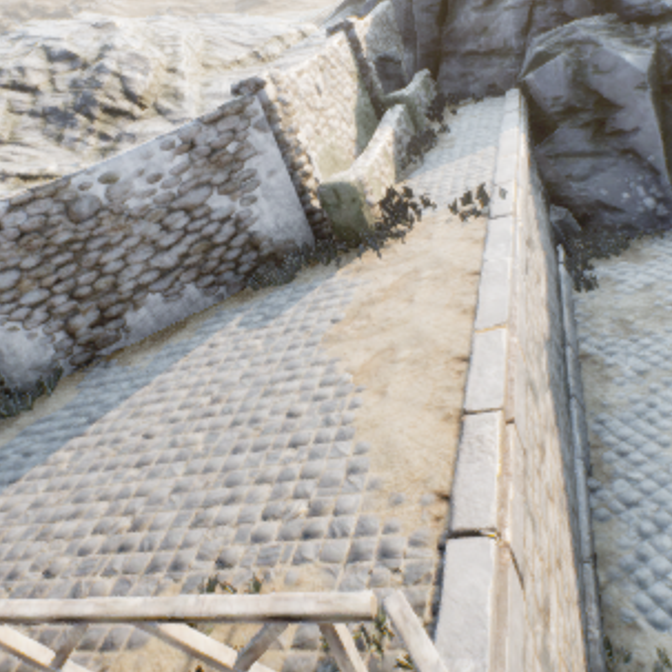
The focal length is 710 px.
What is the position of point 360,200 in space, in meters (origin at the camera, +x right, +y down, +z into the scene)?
(0.39, -2.29, 11.52)

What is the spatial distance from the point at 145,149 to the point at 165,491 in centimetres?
555

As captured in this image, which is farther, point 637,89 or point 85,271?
point 637,89

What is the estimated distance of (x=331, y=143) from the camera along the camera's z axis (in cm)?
1363

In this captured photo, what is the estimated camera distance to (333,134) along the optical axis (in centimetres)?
1384

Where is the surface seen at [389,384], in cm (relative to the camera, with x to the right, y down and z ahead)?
(56, 45, 803)

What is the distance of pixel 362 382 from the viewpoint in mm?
8266

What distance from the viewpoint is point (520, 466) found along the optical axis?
6.63 m

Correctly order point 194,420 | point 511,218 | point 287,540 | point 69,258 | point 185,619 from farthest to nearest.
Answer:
point 69,258, point 511,218, point 194,420, point 287,540, point 185,619

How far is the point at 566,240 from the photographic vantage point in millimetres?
16381

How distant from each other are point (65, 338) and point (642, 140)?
41.1 feet

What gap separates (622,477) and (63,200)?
29.6 ft

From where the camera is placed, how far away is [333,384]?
8443mm

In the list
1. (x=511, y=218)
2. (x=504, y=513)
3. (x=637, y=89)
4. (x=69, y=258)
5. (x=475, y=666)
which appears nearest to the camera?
(x=475, y=666)

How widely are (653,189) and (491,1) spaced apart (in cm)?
632

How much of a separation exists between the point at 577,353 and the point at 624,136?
5856 millimetres

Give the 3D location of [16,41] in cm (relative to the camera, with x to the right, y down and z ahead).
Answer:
(-1036, -953, 2113)

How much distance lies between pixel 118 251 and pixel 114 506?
4.68 metres

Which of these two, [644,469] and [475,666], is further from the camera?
[644,469]

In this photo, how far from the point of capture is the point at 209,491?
24.8 feet

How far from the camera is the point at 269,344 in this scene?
995 centimetres

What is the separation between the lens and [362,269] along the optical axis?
11.0m

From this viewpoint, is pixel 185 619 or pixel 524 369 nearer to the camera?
pixel 185 619
